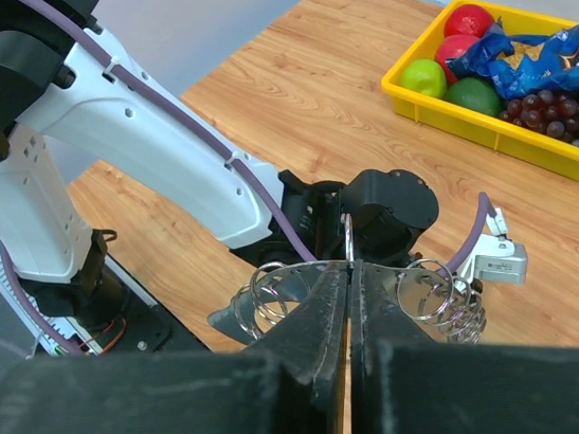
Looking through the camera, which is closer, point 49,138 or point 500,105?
point 500,105

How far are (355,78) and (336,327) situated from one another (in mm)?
723

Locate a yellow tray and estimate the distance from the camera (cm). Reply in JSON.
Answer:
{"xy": [539, 145], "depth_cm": 52.8}

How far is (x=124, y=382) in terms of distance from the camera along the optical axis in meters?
0.035

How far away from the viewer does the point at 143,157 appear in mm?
310

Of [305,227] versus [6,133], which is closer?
[6,133]

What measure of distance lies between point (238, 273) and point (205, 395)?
1.879 feet

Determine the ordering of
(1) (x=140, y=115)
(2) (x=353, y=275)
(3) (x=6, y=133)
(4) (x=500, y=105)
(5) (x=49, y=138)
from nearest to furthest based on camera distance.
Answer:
(2) (x=353, y=275), (1) (x=140, y=115), (3) (x=6, y=133), (4) (x=500, y=105), (5) (x=49, y=138)

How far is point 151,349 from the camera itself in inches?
22.04

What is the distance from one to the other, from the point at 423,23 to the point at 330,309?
0.827m

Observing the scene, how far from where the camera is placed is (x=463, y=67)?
61.4 centimetres

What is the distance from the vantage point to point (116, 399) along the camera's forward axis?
0.034 metres

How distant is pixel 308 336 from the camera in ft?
0.281

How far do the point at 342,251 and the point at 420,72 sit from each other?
1.217ft

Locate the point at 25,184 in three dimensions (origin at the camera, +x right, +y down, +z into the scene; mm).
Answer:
(-197, -24, 369)

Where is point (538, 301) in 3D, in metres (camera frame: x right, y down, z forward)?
(0.280, 0.095, 0.479)

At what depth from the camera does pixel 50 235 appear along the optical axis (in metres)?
0.424

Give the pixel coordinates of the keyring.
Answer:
[433, 297]

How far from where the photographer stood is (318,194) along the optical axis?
0.407 metres
